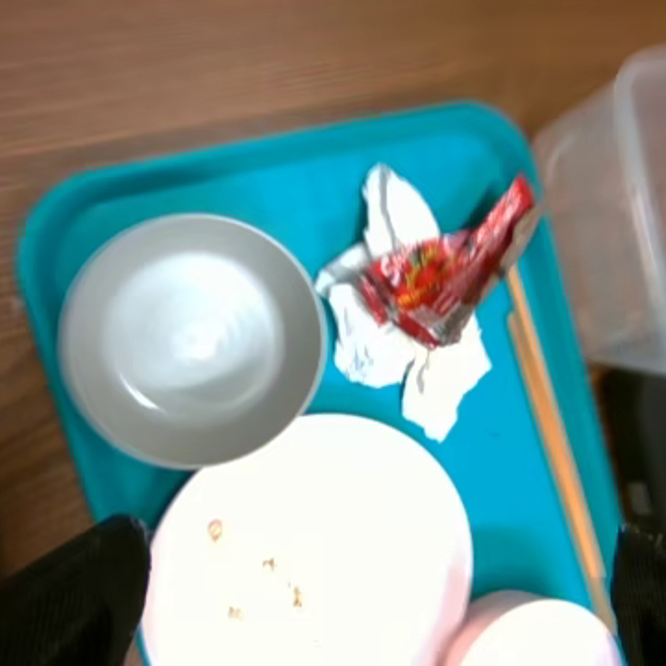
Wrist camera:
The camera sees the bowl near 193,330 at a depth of 12.1 in.
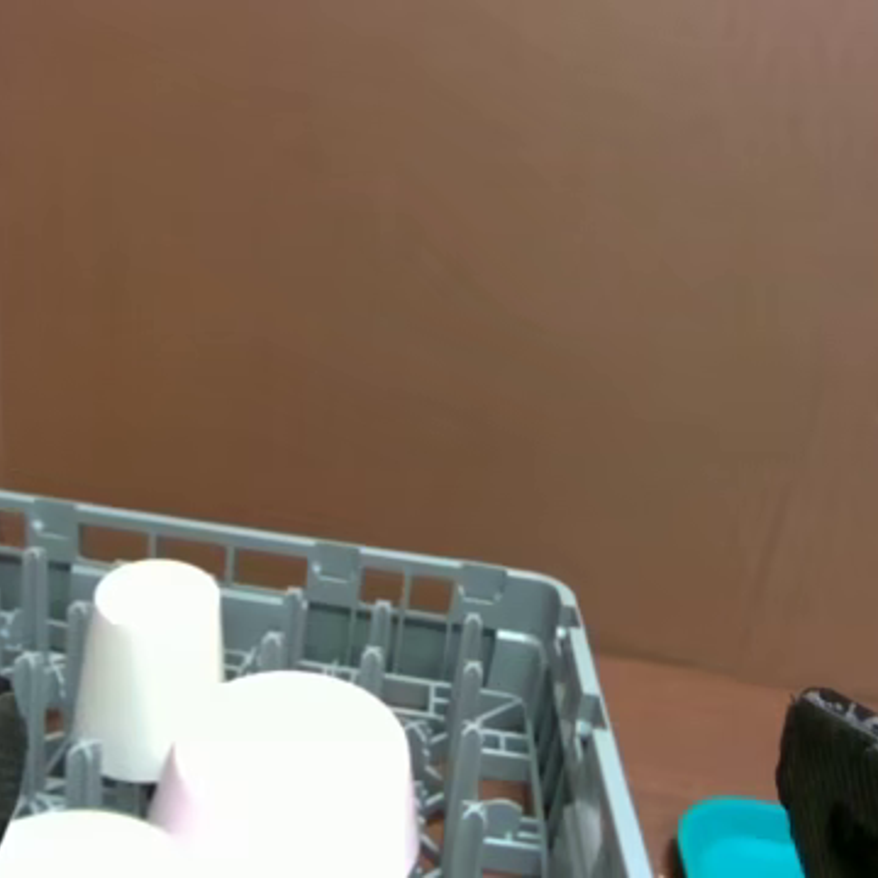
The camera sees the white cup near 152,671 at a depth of 14.0 in.
